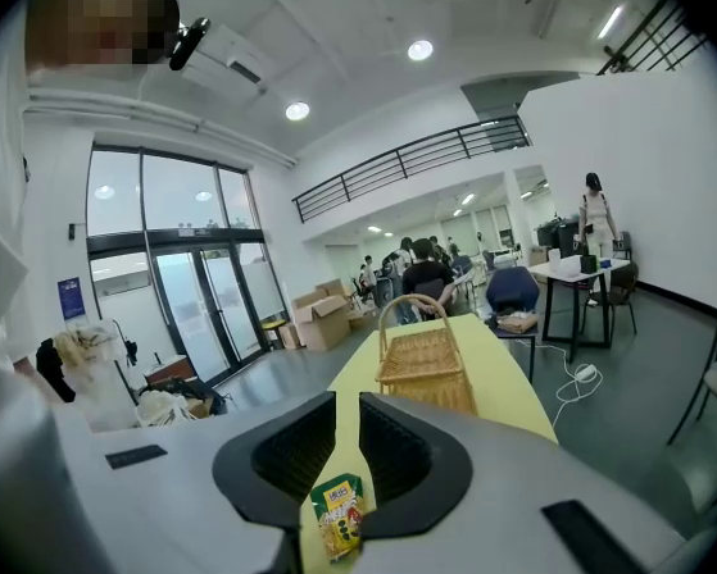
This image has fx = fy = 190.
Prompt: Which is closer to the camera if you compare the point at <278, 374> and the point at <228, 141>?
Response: point at <278, 374>

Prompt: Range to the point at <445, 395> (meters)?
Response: 0.47

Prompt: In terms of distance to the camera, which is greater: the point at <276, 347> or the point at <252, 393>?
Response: point at <276, 347>

